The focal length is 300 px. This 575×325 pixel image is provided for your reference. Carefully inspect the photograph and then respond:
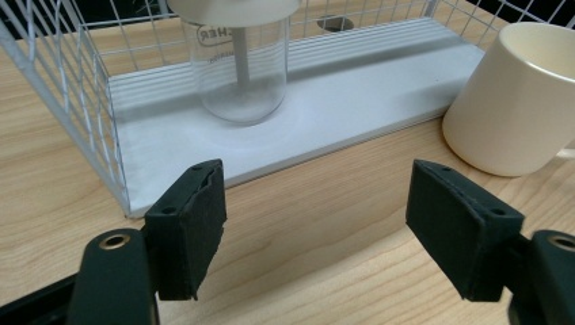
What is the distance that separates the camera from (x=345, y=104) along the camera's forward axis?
26.1 centimetres

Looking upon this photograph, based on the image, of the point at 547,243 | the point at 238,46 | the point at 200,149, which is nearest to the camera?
the point at 547,243

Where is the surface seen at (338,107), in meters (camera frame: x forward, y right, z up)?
(0.258, 0.044, 0.048)

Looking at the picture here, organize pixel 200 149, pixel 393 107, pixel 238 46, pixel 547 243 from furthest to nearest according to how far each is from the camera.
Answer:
1. pixel 393 107
2. pixel 200 149
3. pixel 238 46
4. pixel 547 243

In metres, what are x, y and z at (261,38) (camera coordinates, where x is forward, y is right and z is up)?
(0.180, -0.016, 0.076)

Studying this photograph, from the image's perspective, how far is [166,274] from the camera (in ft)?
0.234

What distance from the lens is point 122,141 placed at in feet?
0.721

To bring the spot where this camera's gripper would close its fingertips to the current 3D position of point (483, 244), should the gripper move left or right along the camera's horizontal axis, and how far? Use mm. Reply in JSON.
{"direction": "right", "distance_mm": 36}

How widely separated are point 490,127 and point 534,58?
0.051 m

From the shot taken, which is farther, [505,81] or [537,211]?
[537,211]

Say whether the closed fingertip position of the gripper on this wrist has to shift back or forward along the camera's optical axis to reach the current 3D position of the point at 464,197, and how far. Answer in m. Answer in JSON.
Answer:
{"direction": "back", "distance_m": 0.038}

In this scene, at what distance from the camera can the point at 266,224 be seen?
0.202 m

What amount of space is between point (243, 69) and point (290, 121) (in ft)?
0.219

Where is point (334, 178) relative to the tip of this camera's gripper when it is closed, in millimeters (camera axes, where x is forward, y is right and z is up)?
(117, 27, -5)

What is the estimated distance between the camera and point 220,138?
227 mm

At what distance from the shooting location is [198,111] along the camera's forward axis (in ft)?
0.801

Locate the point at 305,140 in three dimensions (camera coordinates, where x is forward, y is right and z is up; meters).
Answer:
(0.231, 0.014, 0.018)

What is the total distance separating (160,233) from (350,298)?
0.463 feet

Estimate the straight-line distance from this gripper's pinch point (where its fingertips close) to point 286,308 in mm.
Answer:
95

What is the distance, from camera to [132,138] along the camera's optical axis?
222 millimetres

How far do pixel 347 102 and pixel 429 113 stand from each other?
75 mm

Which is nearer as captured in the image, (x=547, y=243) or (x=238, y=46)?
(x=547, y=243)

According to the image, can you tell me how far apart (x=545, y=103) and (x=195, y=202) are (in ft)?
0.732

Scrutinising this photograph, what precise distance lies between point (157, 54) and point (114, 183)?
0.680ft

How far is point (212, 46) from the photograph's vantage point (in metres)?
0.180

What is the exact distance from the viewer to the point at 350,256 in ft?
0.626

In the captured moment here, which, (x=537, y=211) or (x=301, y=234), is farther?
(x=537, y=211)
